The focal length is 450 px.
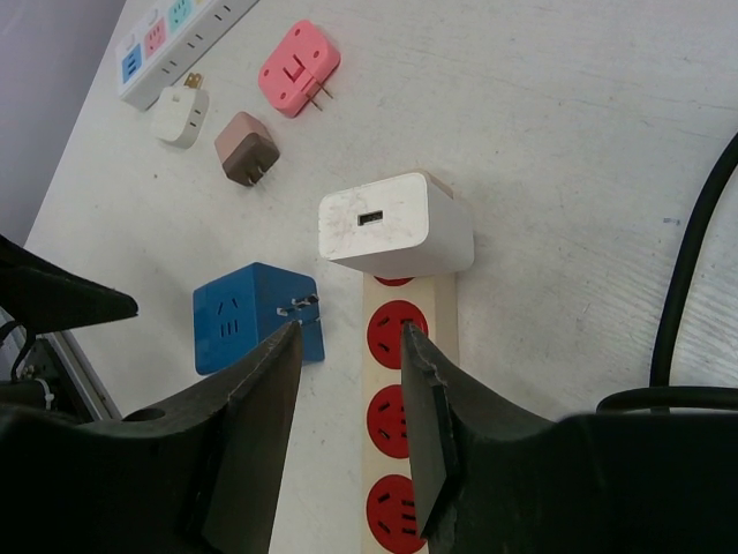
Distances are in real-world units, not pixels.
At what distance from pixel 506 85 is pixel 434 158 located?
59 millimetres

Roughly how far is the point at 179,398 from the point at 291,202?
27.7cm

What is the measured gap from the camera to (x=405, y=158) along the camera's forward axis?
29.5 centimetres

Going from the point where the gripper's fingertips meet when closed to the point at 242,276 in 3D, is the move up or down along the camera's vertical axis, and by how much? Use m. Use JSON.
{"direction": "up", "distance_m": 0.021}

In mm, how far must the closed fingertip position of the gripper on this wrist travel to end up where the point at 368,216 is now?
65

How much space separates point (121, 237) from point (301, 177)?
260 millimetres

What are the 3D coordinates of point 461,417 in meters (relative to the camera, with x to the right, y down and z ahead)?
(0.015, 0.022, 0.073)

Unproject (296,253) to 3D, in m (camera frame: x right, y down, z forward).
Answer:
(-0.054, -0.022, 0.335)

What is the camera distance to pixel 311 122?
1.149ft

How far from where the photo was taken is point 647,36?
225mm

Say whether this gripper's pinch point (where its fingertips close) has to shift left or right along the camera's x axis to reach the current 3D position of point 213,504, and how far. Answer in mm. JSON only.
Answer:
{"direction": "left", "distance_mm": 17}

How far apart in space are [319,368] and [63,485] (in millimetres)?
268

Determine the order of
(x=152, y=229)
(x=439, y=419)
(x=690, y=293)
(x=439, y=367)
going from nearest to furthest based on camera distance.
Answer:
(x=439, y=419), (x=439, y=367), (x=690, y=293), (x=152, y=229)

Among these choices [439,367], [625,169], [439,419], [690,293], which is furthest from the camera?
[625,169]

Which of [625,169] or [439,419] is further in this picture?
[625,169]

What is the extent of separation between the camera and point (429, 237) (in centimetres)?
17.9

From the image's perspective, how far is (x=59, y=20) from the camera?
588 mm

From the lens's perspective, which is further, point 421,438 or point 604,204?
point 604,204

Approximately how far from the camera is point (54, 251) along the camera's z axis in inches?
22.76

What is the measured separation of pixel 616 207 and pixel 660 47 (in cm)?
8.2

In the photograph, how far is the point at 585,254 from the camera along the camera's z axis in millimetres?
225

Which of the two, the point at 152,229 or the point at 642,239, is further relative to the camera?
the point at 152,229

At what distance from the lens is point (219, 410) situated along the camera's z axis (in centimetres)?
7.7

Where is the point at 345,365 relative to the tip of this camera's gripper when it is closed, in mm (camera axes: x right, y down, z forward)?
(-9, 36, 144)

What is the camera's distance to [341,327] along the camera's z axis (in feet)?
0.986

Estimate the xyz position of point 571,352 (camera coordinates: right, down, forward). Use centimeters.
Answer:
(9.9, 3.4, 22.1)
